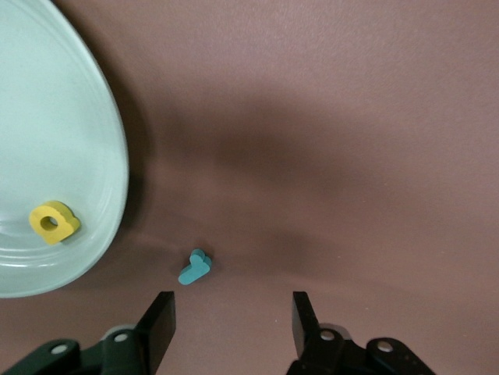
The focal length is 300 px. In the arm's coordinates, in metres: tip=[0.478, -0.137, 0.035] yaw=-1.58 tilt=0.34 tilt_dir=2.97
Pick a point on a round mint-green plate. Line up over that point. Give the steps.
Round mint-green plate: pixel (63, 144)
Going straight down, the gripper lands at: (239, 256)
Error right in the picture ≈ -0.102 m
Error up in the picture ≈ 0.078 m
Picture right, in the arm's axes = (cos(yaw), sin(yaw)) = (cos(-1.58), sin(-1.58)) = (-0.009, -1.000)
Picture up, in the arm's axes = (-sin(yaw), cos(yaw)) = (1.000, -0.009)
Move = error right × picture right + error up × picture up = -0.102 × (-0.009, -1.000) + 0.078 × (1.000, -0.009) = (0.079, 0.101) m
Target = tip + move = (0.478, -0.137) + (0.079, 0.101) = (0.557, -0.036) m
Distance to move = √(0.079² + 0.101²) = 0.128 m
Lined up before moving (within 0.02 m)? 0.128 ≥ 0.02, so no
